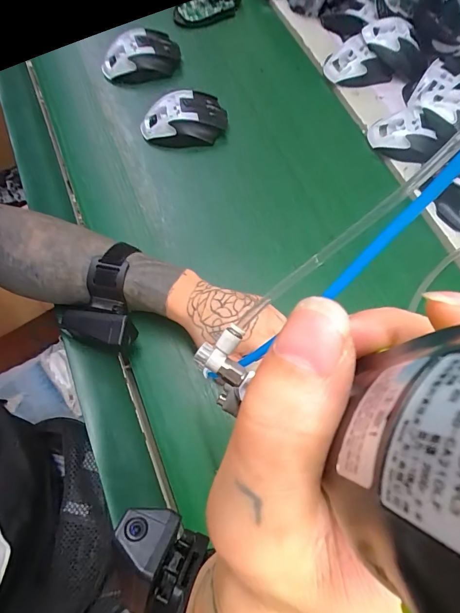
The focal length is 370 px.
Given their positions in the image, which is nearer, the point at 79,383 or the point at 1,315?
the point at 79,383

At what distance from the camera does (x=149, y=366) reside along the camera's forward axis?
39.7 cm

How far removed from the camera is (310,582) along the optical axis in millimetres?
88

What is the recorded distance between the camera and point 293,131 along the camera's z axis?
0.603 metres

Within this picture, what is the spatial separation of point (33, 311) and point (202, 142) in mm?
424

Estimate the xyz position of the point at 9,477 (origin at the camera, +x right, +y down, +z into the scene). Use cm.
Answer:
(-19.4, 15.1, 32.3)

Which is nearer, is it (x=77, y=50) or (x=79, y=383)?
(x=79, y=383)

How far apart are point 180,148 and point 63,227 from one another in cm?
21.9

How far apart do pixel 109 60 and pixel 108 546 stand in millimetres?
643

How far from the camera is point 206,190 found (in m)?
0.632

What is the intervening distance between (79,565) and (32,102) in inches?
22.96

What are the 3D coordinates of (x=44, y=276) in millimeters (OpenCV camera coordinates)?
(-176, -29, 347)

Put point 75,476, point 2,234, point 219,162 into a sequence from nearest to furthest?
point 2,234 < point 75,476 < point 219,162

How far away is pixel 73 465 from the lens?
42.4 centimetres

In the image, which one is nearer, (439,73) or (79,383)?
(79,383)

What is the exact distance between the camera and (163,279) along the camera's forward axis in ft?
1.154

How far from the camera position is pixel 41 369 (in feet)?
1.634

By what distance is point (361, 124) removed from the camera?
1.769ft

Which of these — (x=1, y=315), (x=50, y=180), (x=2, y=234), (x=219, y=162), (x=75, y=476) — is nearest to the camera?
(x=2, y=234)

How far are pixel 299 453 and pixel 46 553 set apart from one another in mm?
417

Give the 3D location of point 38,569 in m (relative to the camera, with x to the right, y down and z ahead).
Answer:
(-0.188, 0.258, 0.359)

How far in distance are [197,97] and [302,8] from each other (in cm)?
29.3

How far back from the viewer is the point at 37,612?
1.176 feet
